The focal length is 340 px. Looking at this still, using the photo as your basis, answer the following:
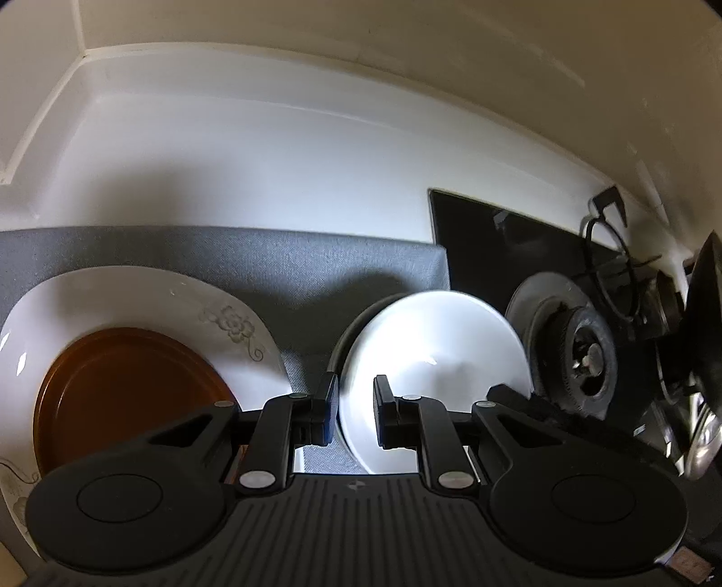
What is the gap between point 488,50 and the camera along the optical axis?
0.781 feet

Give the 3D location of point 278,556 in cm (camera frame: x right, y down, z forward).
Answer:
(-1.2, 3.8, 3.9)

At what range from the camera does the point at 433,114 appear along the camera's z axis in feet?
1.026

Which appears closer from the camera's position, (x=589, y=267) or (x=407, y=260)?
(x=407, y=260)

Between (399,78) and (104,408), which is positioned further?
(399,78)

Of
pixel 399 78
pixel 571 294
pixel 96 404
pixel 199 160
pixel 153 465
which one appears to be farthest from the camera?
pixel 571 294

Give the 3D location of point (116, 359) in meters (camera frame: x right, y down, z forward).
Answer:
(-0.148, 0.034, 0.164)

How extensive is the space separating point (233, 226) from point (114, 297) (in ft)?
0.334

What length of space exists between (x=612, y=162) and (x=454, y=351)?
1.439 ft

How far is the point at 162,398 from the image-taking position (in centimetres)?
16.9

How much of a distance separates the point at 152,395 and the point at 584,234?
0.535 m

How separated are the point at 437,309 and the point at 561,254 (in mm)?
281

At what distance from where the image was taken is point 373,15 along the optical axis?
210 millimetres

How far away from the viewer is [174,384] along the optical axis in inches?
6.78

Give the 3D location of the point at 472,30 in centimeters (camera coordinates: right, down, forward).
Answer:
(10.4, -25.0, 21.8)

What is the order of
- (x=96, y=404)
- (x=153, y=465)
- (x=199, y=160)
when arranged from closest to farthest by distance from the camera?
(x=153, y=465), (x=96, y=404), (x=199, y=160)

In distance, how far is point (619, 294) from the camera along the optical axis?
39.9 centimetres

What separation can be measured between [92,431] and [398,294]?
243 millimetres

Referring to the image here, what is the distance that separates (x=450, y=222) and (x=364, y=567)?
1.024ft

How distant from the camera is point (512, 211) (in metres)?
0.354

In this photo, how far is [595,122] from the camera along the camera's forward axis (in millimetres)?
301

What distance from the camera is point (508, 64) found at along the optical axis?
0.250 m

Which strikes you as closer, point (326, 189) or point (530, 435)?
point (530, 435)
